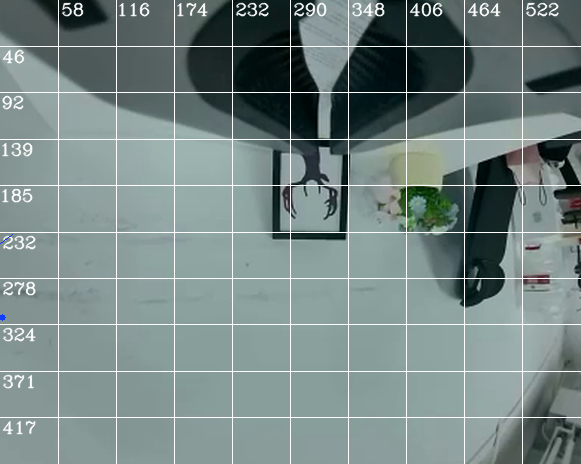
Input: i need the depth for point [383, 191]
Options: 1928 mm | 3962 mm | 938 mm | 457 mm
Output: 457 mm
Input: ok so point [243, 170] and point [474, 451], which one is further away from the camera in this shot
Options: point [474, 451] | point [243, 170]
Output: point [474, 451]
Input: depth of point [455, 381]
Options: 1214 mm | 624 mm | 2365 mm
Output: 624 mm
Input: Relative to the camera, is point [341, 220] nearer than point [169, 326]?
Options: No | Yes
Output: No
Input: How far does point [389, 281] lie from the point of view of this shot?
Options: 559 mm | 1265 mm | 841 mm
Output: 559 mm
